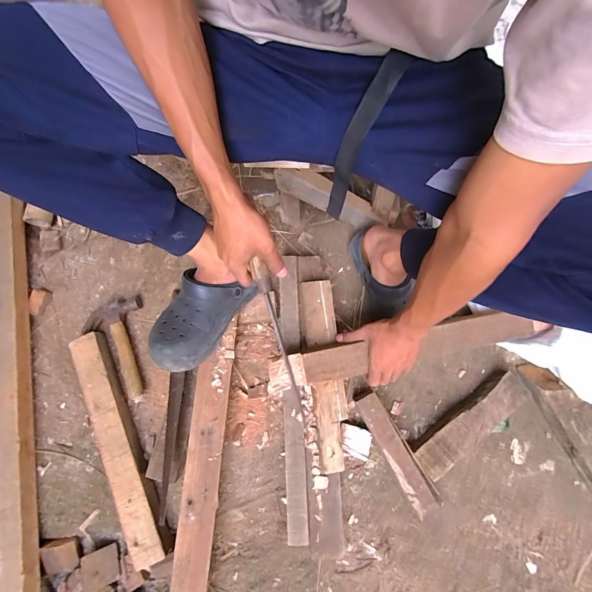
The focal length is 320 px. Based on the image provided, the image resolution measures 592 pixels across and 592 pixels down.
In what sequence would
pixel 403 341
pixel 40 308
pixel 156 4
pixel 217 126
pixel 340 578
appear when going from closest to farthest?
pixel 156 4 → pixel 217 126 → pixel 403 341 → pixel 340 578 → pixel 40 308

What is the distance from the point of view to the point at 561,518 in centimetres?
60.1

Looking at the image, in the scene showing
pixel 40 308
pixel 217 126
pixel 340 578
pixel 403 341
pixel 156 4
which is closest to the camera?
pixel 156 4

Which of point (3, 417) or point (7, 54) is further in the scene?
point (3, 417)

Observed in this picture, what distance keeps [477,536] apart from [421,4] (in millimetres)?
794

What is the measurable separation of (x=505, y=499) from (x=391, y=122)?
2.280 feet

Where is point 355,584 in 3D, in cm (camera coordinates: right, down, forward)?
(10.9, 52.9, 58.6)

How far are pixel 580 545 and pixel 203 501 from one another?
0.696 meters

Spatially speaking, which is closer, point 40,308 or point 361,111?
point 361,111

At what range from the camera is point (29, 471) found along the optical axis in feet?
2.033

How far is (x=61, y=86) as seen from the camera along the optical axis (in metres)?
0.318

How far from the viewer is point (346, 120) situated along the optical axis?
35.6 cm

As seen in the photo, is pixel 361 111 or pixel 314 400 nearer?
pixel 361 111

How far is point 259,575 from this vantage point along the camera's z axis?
58.8 centimetres

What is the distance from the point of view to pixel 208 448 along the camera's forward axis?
1.906 ft

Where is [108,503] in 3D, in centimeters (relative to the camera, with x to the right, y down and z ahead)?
(-36.8, 40.8, 62.8)

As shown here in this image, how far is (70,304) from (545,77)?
871mm

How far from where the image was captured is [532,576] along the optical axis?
58.2 cm

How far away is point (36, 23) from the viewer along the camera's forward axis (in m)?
0.314

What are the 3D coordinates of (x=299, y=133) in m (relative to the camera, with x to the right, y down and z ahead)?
(0.004, -0.195, 0.384)

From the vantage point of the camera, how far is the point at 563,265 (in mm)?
293

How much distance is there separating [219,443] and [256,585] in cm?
26.9

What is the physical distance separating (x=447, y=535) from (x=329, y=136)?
714mm
